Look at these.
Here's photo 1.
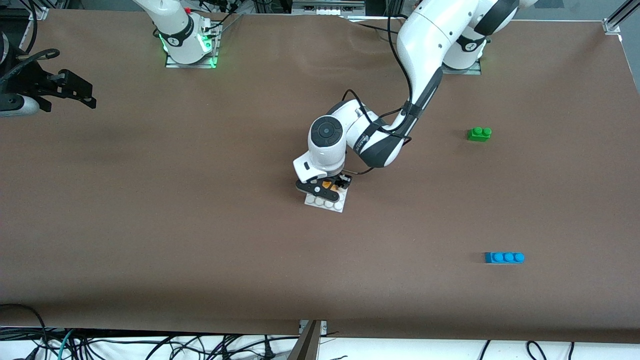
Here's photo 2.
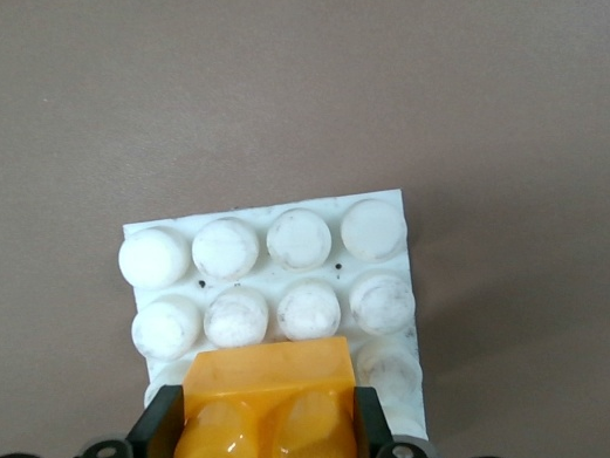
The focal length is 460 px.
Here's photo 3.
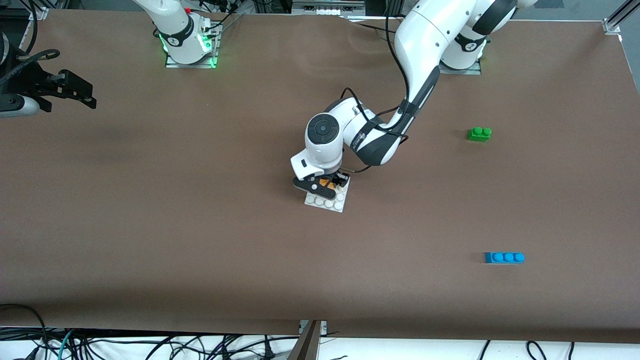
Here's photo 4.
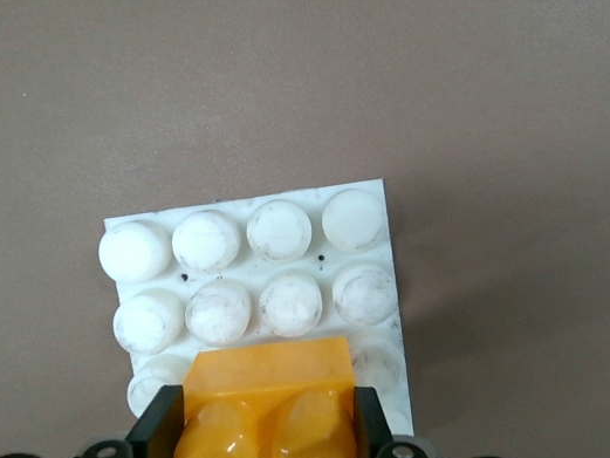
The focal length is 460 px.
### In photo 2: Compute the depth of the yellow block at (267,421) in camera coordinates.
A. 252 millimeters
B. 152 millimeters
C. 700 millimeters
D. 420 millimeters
B

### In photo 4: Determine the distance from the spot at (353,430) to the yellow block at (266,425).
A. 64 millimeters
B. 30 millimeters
B

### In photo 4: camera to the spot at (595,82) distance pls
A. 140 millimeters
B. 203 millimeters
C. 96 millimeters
B

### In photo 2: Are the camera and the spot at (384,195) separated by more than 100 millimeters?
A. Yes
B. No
A

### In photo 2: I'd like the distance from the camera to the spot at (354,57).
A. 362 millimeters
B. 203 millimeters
B

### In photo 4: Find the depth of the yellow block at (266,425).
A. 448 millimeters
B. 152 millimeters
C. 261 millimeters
B

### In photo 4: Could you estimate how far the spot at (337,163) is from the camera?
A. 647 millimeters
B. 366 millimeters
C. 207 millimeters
C

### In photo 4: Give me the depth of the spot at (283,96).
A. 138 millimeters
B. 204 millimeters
B

